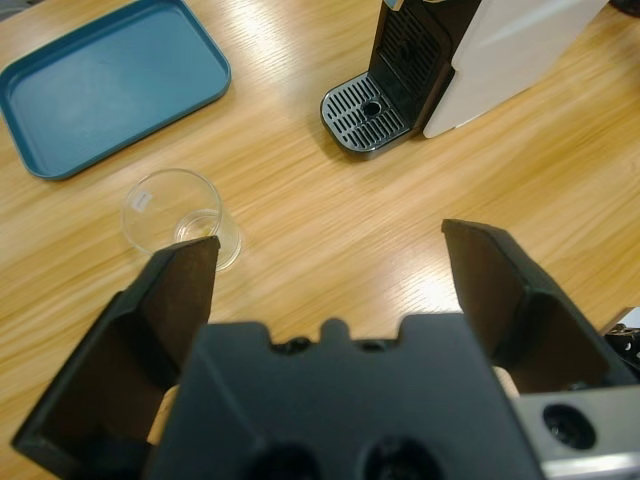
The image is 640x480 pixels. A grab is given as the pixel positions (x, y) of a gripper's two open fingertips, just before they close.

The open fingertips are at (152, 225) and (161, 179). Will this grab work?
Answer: No

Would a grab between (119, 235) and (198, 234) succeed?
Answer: No

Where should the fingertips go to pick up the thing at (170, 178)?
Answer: [[125, 193], [201, 194]]

